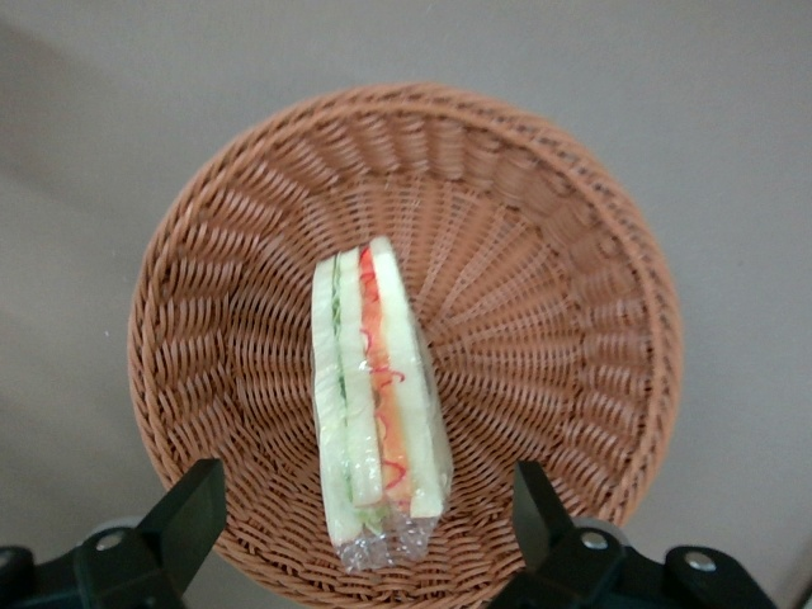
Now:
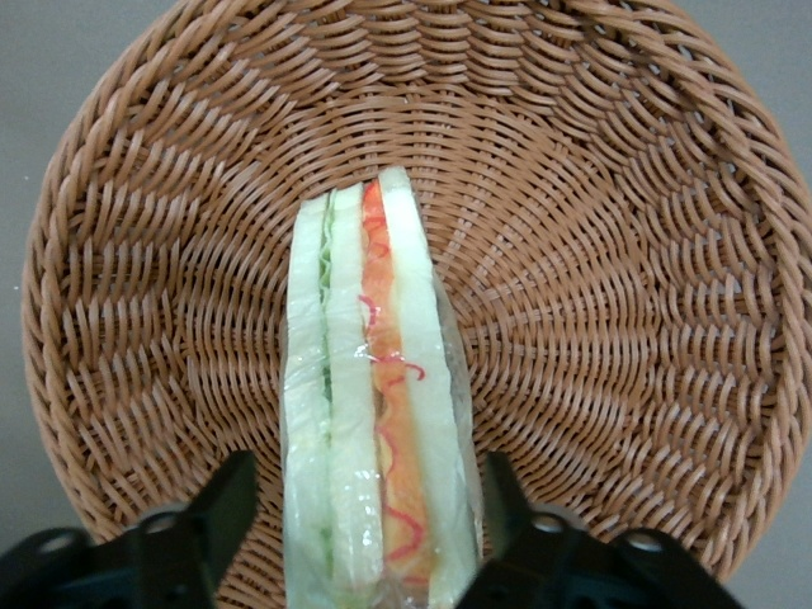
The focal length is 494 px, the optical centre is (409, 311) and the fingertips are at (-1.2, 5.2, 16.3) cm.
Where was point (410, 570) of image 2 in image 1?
[399, 493]
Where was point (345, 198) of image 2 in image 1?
[347, 260]
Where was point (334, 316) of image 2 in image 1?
[344, 343]
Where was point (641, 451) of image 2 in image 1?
[575, 429]
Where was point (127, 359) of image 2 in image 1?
[195, 381]
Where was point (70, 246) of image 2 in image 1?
[160, 304]
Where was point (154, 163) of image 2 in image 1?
[213, 242]
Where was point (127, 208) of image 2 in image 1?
[195, 274]
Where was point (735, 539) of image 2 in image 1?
[633, 484]
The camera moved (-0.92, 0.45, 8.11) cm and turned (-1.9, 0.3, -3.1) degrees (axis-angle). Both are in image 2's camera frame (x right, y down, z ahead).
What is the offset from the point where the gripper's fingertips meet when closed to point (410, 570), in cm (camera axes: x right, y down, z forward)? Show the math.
Same point in image 1: (399, 493)
Lens distortion: small
Without the rotation = (399, 493) rotated by (1.9, -0.3, 3.1) degrees = (387, 474)
Shift in y = 474 − 570 = -96 px
Pixels from centre = 474 − 311 = 163 px
Depth = (focal length × move down − pixels from centre × move ahead) ÷ shift = (494 × 0.45 − 163 × 8.11) ÷ (-96) = (222.3 − 1321.93) ÷ (-96) = -1099.63 ÷ (-96) = 11.5 cm
Right of the camera = (x − centre x) × depth ÷ focal length = (410 − 409) × 11.5 ÷ 494 = 0.0 cm
Down from the camera = (y − centre y) × depth ÷ focal length = (570 − 311) × 11.5 ÷ 494 = 6.0 cm
Offset = (right, down, depth) − fingertips = (0.0, 6.0, 11.5) − (-1.2, 5.2, 16.3) = (1.2, 0.8, -4.8) cm
If I closed now, would that point be between the fingertips? maybe
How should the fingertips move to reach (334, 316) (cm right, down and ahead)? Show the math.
Same point in image 1: (344, 343)
Lens distortion: small
Without the rotation = (344, 343) rotated by (1.9, -0.3, 3.1) degrees = (340, 323)
Shift in y = 323 − 316 = 7 px, too small to triangulate
Estimated depth ≈ 14.7 cm
Right of the camera = (x − centre x) × depth ÷ focal length = (334 − 409) × 14.7 ÷ 494 = -2.2 cm
Down from the camera = (y − centre y) × depth ÷ focal length = (316 − 311) × 14.7 ÷ 494 = 0.1 cm
Offset = (right, down, depth) − fingertips = (-2.2, 0.1, 14.7) − (-1.2, 5.2, 16.3) = (-1.0, -5.1, -1.6) cm
If I closed now, would that point be between the fingertips? no
